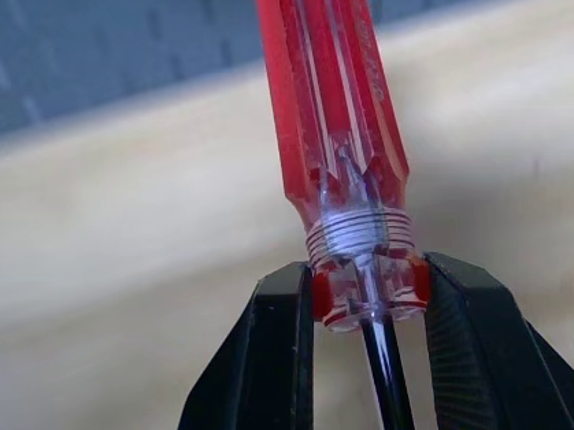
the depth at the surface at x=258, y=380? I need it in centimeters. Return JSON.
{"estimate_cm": 6.7}
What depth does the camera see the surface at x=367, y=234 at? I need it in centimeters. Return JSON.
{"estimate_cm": 9.5}
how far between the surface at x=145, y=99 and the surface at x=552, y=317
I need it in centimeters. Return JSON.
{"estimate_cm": 20.6}
